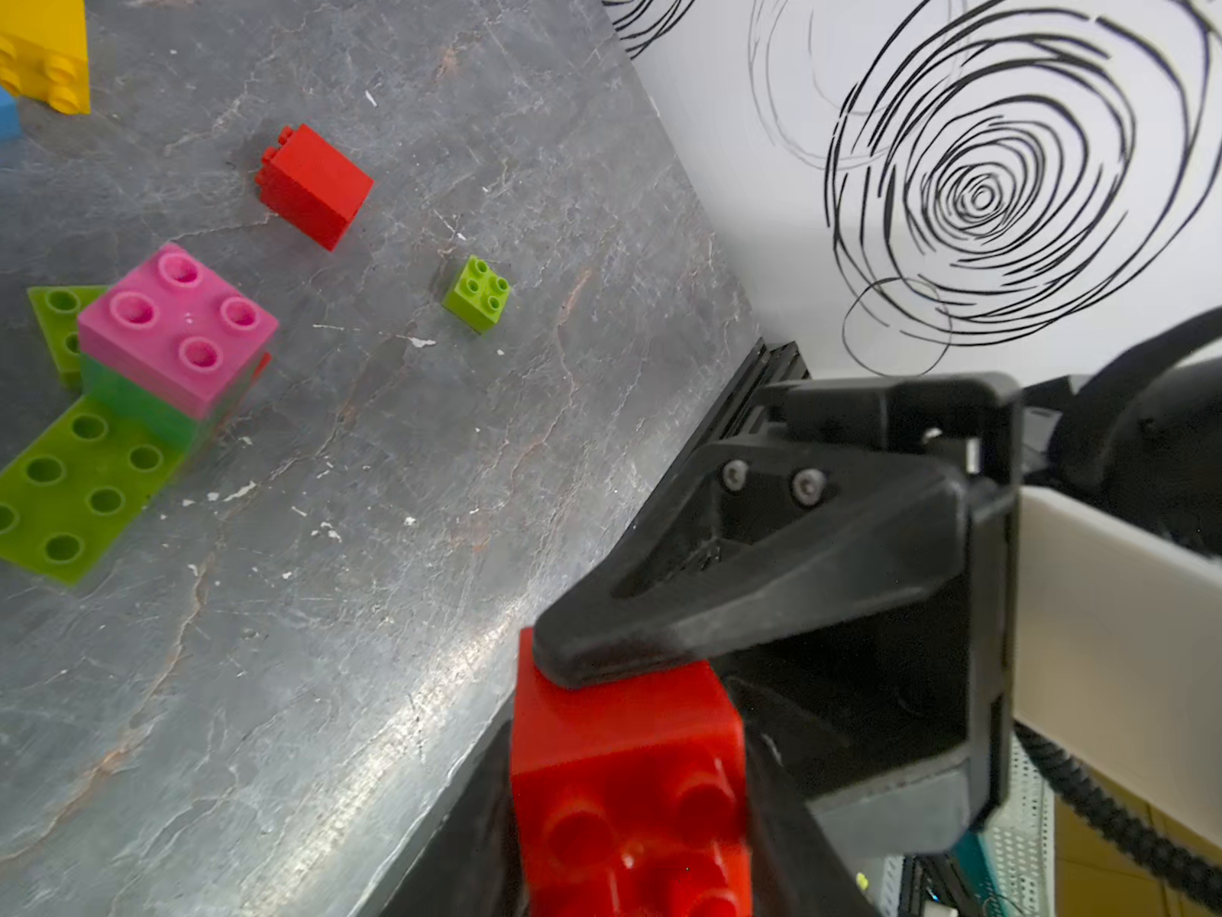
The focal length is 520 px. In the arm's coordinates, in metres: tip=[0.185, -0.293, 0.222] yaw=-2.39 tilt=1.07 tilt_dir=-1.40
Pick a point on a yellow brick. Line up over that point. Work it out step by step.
Yellow brick: pixel (27, 36)
Spot straight below the gripper: (299, 700)
Gap right in the image ≈ -0.143 m
Gap up in the image ≈ 0.224 m
Image right, in the arm's axes = (cos(yaw), sin(yaw)) = (cos(-2.39), sin(-2.39)) = (-0.731, -0.683)
Image up, in the arm's axes = (-sin(yaw), cos(yaw)) = (0.683, -0.731)
Move = gap right × image right + gap up × image up = -0.143 × (-0.731, -0.683) + 0.224 × (0.683, -0.731) = (0.258, -0.066) m
New position = tip + move = (0.185, -0.293) + (0.258, -0.066) = (0.443, -0.359) m
Length of the move = √(0.258² + (-0.066)²) = 0.266 m
Lined up before the move (within 0.02 m)? 0.266 ≥ 0.02, so no
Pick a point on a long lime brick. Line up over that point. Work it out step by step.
Long lime brick: pixel (46, 517)
Spot straight below the gripper: (299, 700)
Gap right in the image ≈ -0.093 m
Gap up in the image ≈ 0.054 m
Image right, in the arm's axes = (cos(yaw), sin(yaw)) = (cos(-2.39), sin(-2.39)) = (-0.731, -0.683)
Image up, in the arm's axes = (-sin(yaw), cos(yaw)) = (0.683, -0.731)
Move = gap right × image right + gap up × image up = -0.093 × (-0.731, -0.683) + 0.054 × (0.683, -0.731) = (0.105, 0.024) m
New position = tip + move = (0.185, -0.293) + (0.105, 0.024) = (0.290, -0.269) m
Length of the move = √(0.105² + 0.024²) = 0.108 m
Lined up before the move (within 0.02 m)? 0.108 ≥ 0.02, so no
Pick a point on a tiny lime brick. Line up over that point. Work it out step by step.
Tiny lime brick: pixel (474, 300)
Spot straight below the gripper: (299, 700)
Gap right in the image ≈ 0.051 m
Gap up in the image ≈ 0.217 m
Image right, in the arm's axes = (cos(yaw), sin(yaw)) = (cos(-2.39), sin(-2.39)) = (-0.731, -0.683)
Image up, in the arm's axes = (-sin(yaw), cos(yaw)) = (0.683, -0.731)
Move = gap right × image right + gap up × image up = 0.051 × (-0.731, -0.683) + 0.217 × (0.683, -0.731) = (0.111, -0.193) m
New position = tip + move = (0.185, -0.293) + (0.111, -0.193) = (0.296, -0.486) m
Length of the move = √(0.111² + (-0.193)²) = 0.223 m
Lined up before the move (within 0.02 m)? 0.223 ≥ 0.02, so no
